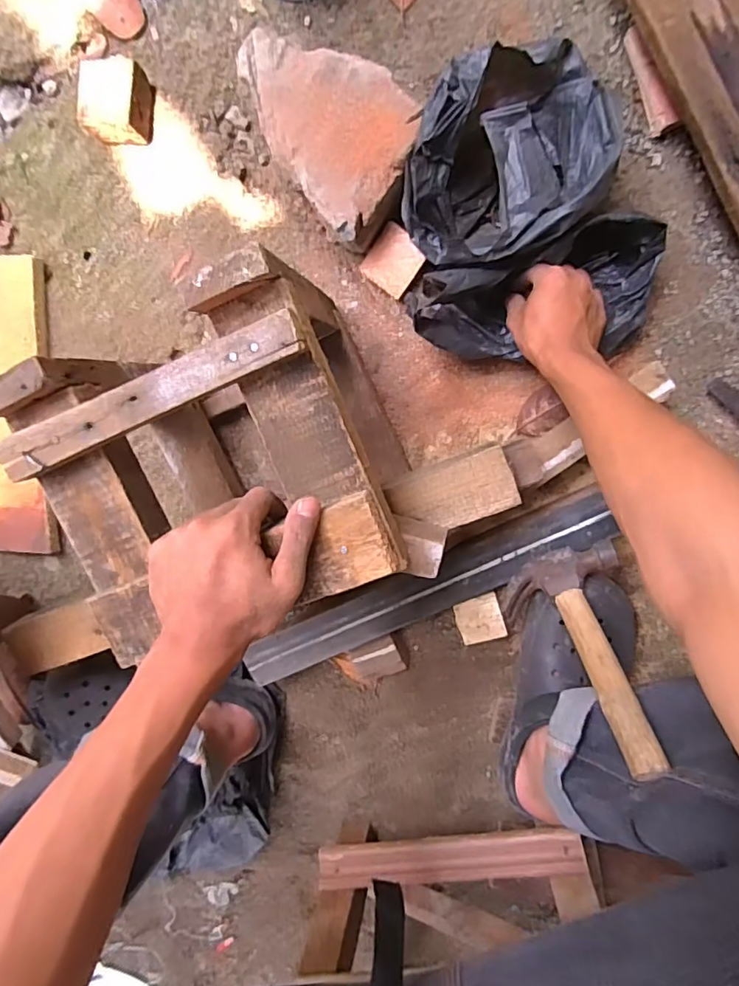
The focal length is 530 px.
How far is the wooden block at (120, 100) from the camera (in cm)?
57.3
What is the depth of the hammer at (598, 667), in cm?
48.4
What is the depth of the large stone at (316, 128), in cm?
53.8
